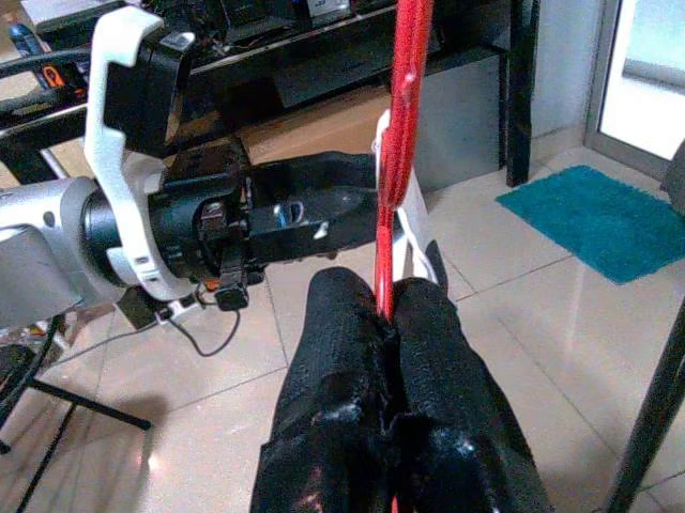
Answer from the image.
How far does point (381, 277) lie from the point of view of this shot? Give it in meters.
approximately 0.087 meters
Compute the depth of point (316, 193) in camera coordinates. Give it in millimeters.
approximately 176 millimeters
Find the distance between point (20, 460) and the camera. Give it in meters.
approximately 1.037 meters
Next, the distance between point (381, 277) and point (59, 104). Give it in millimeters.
approximately 1084 millimeters
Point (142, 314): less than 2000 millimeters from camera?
yep
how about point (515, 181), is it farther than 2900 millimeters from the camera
nope
